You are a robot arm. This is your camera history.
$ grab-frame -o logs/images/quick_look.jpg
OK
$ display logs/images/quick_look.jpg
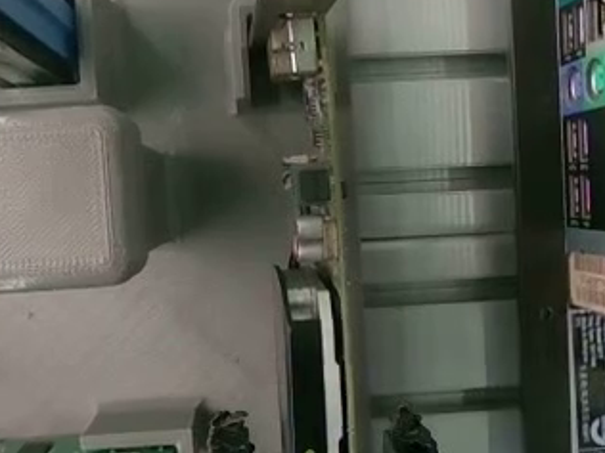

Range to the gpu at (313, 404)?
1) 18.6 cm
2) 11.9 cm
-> 1
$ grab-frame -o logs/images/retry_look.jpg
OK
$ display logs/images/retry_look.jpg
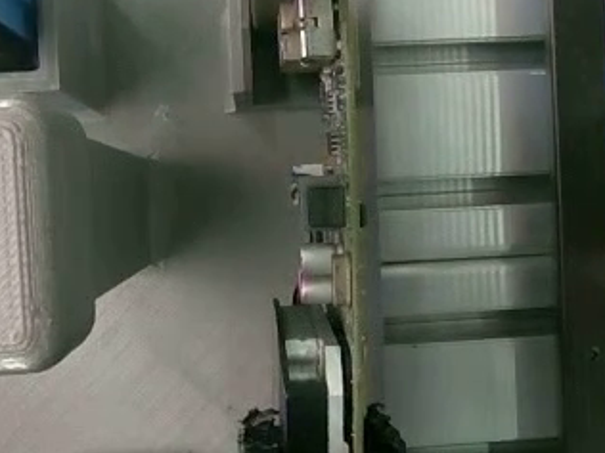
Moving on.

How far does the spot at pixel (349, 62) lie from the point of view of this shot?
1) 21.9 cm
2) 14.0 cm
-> 2
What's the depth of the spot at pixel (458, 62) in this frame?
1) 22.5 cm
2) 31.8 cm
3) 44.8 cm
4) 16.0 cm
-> 1
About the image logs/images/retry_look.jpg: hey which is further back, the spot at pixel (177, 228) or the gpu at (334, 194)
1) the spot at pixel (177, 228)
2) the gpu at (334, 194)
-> 1
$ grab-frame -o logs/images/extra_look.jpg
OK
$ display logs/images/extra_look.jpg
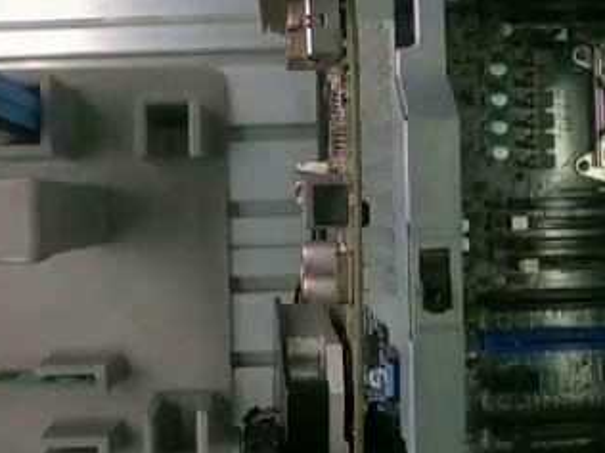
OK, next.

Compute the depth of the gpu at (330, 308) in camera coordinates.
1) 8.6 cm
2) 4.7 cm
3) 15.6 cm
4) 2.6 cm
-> 3
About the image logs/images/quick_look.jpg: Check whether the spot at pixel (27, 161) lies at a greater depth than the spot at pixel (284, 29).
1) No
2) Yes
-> 1
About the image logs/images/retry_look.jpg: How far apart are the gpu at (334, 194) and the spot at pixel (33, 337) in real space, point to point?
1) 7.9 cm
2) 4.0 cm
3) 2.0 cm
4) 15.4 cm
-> 1
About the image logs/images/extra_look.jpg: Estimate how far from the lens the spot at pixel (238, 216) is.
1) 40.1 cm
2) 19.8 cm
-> 1
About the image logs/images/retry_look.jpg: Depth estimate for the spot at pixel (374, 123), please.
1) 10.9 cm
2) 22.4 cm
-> 2
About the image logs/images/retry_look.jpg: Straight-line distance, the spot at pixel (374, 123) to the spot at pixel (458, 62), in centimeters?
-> 3.1 cm
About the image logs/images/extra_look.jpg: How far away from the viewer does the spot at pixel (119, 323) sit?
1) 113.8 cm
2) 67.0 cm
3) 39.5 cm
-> 3
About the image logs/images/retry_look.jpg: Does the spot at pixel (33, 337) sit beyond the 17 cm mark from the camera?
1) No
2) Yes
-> 1
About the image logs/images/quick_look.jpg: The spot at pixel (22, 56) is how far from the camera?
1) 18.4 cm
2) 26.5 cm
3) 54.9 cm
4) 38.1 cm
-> 1
